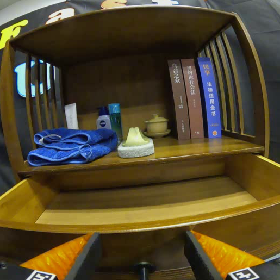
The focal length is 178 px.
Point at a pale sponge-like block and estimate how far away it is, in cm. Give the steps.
Pixel: (135, 145)
Edges: (123, 142), (152, 142)
Size in the image = 152 - 123 = 29 px
Real size ≈ 5.9 cm
Distance = focal length · real size / size in the image = 178 · 5.9 / 29 = 36.2 cm
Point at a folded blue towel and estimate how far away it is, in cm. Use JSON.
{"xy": [73, 145], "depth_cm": 35.6}
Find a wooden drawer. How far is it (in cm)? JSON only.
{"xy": [148, 201], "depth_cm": 37.2}
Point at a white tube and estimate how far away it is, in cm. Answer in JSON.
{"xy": [71, 116], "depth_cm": 53.7}
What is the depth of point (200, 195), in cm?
36.9
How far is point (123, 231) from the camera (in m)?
0.131
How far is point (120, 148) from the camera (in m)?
0.340
